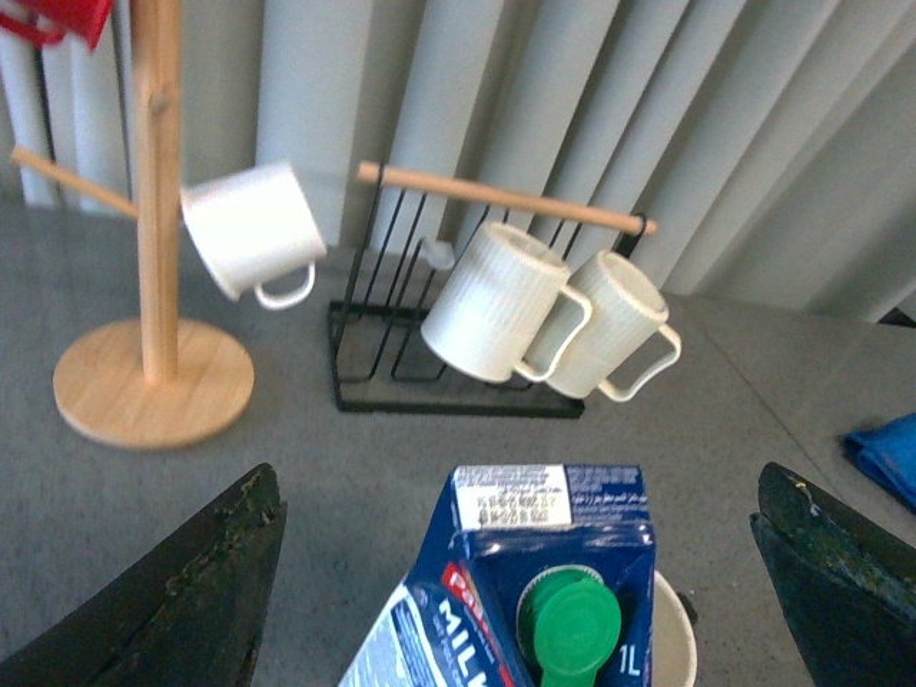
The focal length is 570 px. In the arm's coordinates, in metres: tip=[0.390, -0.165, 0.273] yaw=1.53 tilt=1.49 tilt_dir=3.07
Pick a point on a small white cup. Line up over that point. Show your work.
Small white cup: pixel (256, 234)
Going straight down, the gripper lands: below the picture
Offset right in the picture ≈ -0.102 m
Offset up in the picture ≈ 0.247 m
Picture right, in the arm's axes = (cos(yaw), sin(yaw)) = (cos(1.53), sin(1.53)) = (0.041, 0.999)
Picture up, in the arm's axes = (-sin(yaw), cos(yaw)) = (-0.999, 0.041)
Move = offset right × picture right + offset up × picture up = -0.102 × (0.041, 0.999) + 0.247 × (-0.999, 0.041) = (-0.251, -0.092) m
Target = tip + move = (0.390, -0.165) + (-0.251, -0.092) = (0.139, -0.257) m
Distance to move = √((-0.251)² + (-0.092)²) = 0.267 m
Lined up before moving (within 0.02 m)? 0.267 ≥ 0.02, so no
